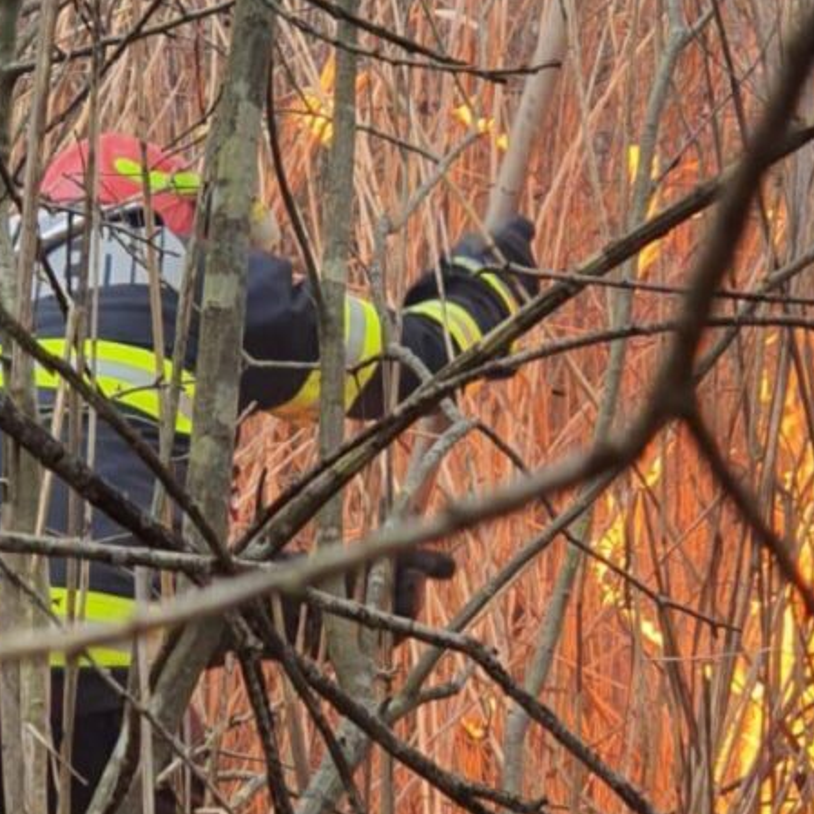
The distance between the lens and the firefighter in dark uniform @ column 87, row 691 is 4.57 m.
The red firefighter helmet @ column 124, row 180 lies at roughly 4.48 m from the camera.
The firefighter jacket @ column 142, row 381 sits 4.71 m from the camera.
